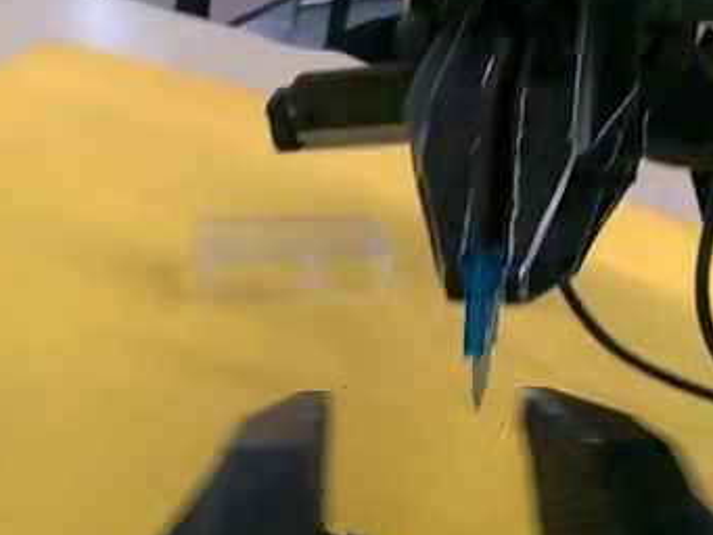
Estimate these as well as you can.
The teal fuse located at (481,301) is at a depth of 10.4 centimeters.
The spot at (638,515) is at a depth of 7.0 centimeters.
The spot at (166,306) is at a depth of 36.0 centimeters.
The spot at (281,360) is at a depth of 34.5 centimeters.
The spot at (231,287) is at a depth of 38.2 centimeters.
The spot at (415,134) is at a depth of 12.5 centimeters.
